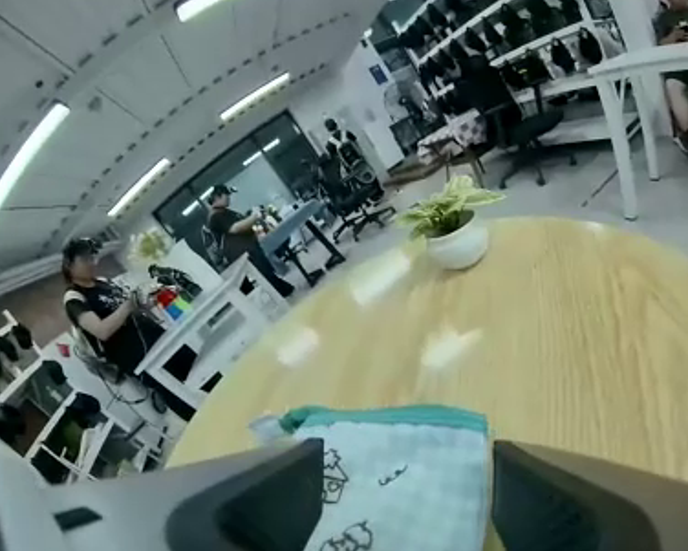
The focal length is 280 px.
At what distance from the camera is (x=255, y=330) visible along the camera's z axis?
121.3 centimetres

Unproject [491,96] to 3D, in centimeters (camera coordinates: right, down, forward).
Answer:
(118.2, -158.8, 195.8)

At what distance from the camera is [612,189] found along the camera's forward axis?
124.2 cm

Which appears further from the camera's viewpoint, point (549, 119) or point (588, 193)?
point (549, 119)

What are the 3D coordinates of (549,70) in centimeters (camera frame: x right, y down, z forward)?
(155.7, -174.7, 159.9)

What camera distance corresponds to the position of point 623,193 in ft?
3.138

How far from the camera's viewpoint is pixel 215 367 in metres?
1.182

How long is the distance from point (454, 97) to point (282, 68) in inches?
121.79

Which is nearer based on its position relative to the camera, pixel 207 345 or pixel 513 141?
pixel 207 345

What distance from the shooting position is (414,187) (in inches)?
164.01

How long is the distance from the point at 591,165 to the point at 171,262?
2821 mm

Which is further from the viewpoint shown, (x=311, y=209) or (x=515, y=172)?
(x=311, y=209)

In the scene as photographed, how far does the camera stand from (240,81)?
3873 millimetres

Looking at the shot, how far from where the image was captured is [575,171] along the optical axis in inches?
66.30

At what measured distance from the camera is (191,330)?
1.069 metres

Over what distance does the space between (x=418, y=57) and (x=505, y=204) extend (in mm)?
2155

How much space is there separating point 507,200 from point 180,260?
224.9 cm
